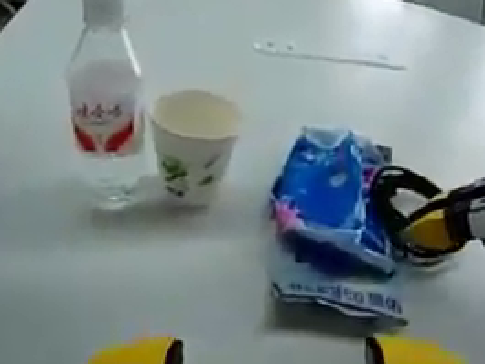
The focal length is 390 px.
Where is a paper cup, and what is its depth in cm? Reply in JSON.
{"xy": [196, 121], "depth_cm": 29.9}
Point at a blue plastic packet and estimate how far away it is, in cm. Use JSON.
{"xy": [326, 225], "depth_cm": 29.4}
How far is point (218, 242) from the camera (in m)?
0.302
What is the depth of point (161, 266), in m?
0.273
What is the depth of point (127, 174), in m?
0.283
